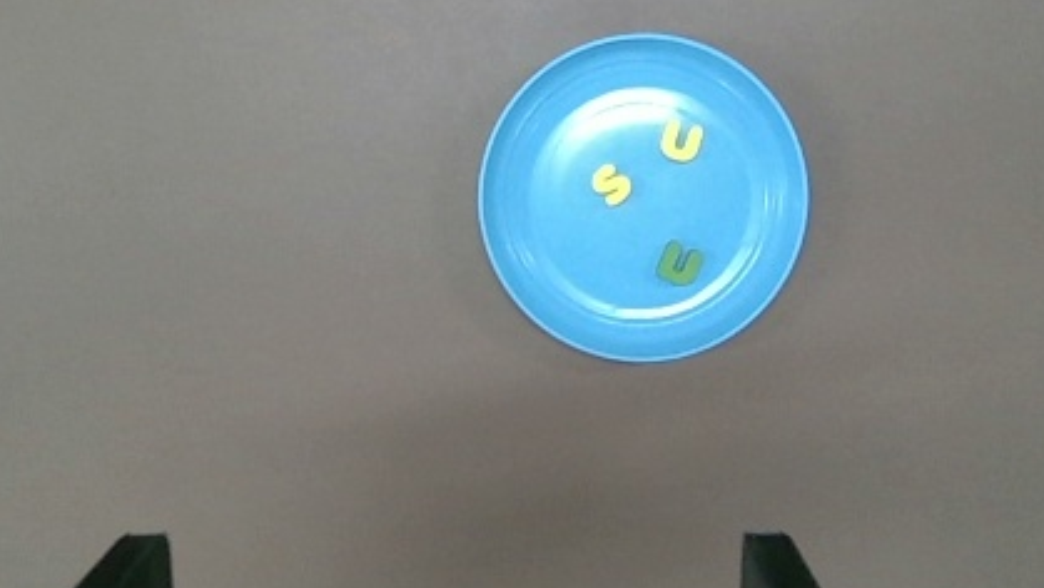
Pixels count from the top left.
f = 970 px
<question>Hey, how wide's the blue plate near column 644, row 173 in metres? Format: JSON</question>
<answer>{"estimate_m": 0.197}</answer>
